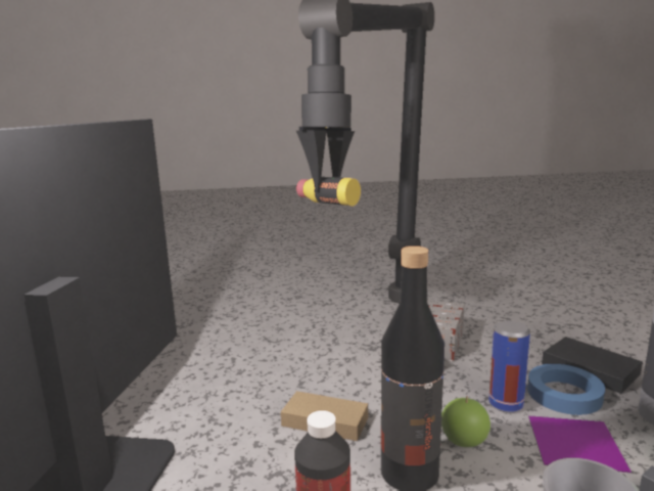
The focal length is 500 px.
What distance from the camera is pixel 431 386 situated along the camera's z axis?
0.585m

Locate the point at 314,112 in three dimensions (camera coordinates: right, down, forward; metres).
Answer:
(-0.019, -0.200, 0.759)

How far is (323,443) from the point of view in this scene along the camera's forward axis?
0.543 m

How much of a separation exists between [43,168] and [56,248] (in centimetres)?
9.0

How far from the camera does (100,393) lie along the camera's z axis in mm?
669

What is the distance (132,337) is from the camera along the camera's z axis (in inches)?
29.34

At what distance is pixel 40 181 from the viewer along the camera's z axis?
1.815 feet

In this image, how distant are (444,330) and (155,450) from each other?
0.514 metres

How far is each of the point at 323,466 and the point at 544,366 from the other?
0.494m

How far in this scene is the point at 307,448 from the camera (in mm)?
547

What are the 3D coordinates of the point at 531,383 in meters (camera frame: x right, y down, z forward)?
(0.332, 0.222, 0.806)

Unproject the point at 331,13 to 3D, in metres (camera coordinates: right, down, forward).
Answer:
(0.007, -0.334, 0.728)

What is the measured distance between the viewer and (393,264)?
1.497 meters

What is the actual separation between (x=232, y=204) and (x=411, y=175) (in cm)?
148.1

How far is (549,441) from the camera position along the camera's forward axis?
0.699 meters

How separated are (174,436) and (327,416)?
1.003ft

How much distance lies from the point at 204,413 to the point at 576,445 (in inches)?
21.58

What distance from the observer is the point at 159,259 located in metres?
0.826
